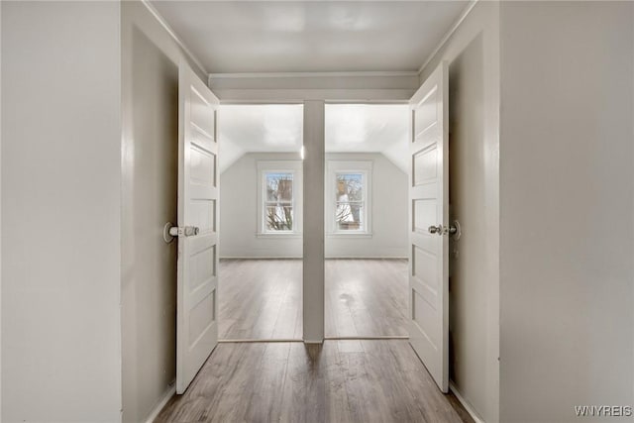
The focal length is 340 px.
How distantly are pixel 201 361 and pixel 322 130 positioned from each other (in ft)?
6.28

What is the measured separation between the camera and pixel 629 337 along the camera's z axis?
57.7 inches

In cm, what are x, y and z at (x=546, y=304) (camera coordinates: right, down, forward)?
(100, 41, 147)

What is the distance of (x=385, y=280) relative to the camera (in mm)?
5191

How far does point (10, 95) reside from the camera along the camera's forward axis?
1.47 m

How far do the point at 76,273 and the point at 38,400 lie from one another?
588mm

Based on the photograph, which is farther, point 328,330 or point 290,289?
point 290,289

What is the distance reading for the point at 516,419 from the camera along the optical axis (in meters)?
1.48

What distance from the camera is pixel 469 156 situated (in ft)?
6.03

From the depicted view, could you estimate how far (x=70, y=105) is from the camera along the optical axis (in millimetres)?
1471

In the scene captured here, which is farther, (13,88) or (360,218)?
(360,218)

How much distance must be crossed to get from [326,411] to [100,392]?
42.6 inches

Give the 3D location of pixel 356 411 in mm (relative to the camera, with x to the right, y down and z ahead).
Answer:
(209, 1067, 1793)

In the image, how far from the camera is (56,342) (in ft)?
4.84

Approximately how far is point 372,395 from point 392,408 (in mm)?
146

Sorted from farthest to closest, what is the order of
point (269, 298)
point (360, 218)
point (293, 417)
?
point (360, 218) → point (269, 298) → point (293, 417)

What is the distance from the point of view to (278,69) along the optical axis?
105 inches

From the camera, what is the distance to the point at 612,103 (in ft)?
4.82

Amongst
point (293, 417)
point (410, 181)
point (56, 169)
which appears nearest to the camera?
point (56, 169)

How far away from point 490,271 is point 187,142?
1727 millimetres

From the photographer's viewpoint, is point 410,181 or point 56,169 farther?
point 410,181

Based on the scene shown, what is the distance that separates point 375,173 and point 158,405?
6.29 metres

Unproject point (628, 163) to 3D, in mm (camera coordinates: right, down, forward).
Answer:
(1358, -207, 1466)
